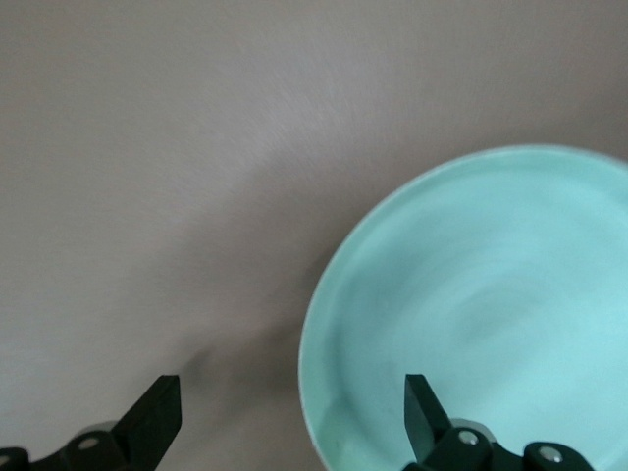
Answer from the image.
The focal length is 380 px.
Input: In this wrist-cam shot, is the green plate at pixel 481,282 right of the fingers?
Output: Yes
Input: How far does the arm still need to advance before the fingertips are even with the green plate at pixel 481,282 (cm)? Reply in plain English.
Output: The forward distance from the fingertips along the tool axis to the green plate at pixel 481,282 is 1.0 cm.
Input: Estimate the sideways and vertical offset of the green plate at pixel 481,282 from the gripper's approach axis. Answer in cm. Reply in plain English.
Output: The alignment correction needed for the green plate at pixel 481,282 in the gripper frame is 8.4 cm to the right and 4.3 cm up.
